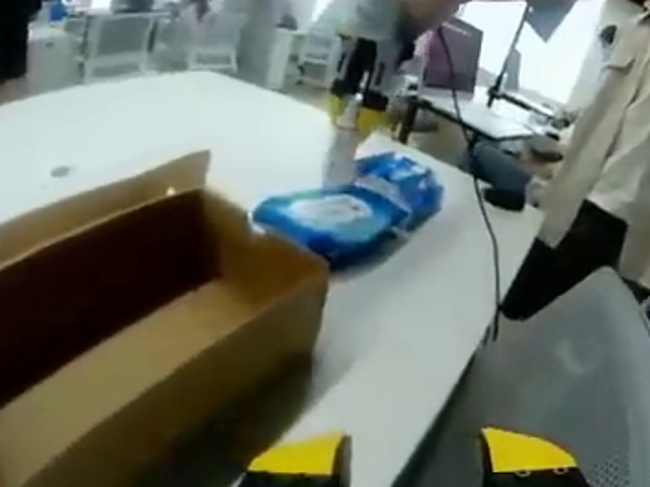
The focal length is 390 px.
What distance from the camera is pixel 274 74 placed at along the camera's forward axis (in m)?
3.918

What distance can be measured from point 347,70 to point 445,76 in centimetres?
66.8

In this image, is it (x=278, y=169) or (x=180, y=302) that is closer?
(x=180, y=302)

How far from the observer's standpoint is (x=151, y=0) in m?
2.098

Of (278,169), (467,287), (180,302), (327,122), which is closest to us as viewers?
(180,302)

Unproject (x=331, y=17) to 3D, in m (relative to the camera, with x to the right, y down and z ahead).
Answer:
(-0.005, -0.225, 0.343)

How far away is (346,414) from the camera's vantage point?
275mm

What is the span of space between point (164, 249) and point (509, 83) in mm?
1907

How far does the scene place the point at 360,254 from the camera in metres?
0.443

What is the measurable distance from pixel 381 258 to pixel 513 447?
0.384m

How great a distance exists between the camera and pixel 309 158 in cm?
68.9

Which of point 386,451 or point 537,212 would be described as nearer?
point 386,451

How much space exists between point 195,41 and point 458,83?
256.6cm

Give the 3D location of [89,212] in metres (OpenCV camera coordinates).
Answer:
(-0.277, -0.038, 0.388)

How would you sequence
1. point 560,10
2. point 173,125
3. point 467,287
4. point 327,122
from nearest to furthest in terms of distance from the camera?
point 467,287, point 173,125, point 327,122, point 560,10

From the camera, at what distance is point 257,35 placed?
3273mm

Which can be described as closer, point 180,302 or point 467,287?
point 180,302

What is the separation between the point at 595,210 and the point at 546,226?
0.388ft

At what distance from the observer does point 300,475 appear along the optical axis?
0.278 feet

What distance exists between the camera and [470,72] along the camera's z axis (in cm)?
105.7

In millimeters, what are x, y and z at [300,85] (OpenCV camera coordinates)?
(-377, -1939, 4534)

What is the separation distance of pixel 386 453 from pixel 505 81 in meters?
1.927

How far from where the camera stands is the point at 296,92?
424.2 centimetres
